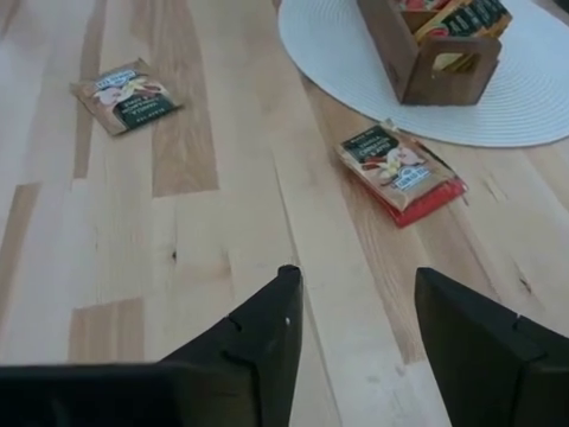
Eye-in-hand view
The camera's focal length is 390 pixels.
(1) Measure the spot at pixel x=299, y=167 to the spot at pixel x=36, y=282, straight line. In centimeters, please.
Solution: 18.4 cm
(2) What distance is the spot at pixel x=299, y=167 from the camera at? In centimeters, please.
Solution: 29.9 cm
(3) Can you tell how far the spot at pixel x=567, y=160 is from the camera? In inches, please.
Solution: 12.4 in
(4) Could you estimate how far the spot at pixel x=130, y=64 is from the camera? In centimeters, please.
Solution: 36.4 cm
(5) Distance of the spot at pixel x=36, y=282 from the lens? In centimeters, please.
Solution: 23.8 cm
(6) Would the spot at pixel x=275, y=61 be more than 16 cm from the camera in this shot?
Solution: yes
